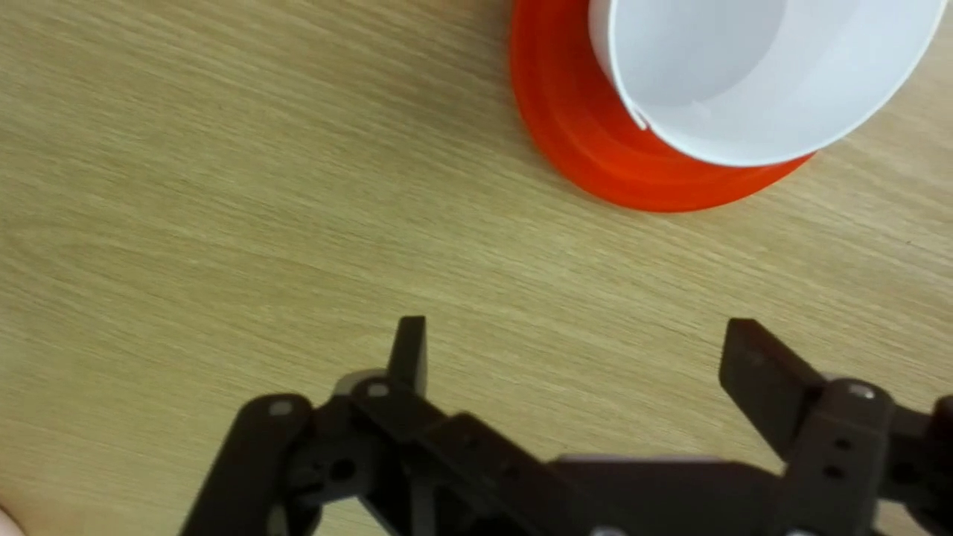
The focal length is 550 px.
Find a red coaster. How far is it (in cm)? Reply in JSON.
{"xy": [610, 155], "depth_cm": 22.3}
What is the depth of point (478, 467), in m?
0.09
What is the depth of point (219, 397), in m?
0.31
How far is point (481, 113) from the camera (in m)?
0.23
